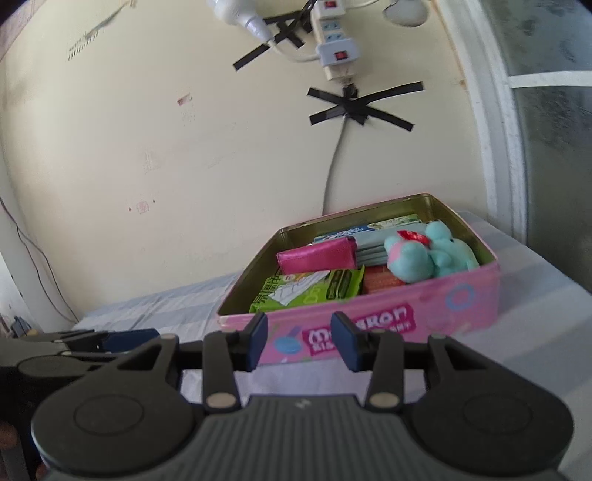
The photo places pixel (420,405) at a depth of 5.2 centimeters.
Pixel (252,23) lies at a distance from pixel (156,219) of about 46.1 centimeters.
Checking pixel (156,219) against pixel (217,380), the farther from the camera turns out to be pixel (156,219).
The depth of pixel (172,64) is 41.4 centimeters.
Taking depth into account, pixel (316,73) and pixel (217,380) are 51.8 centimeters apart.
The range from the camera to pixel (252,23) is 33.4 centimeters.
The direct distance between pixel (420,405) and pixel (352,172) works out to 50.0 centimeters.
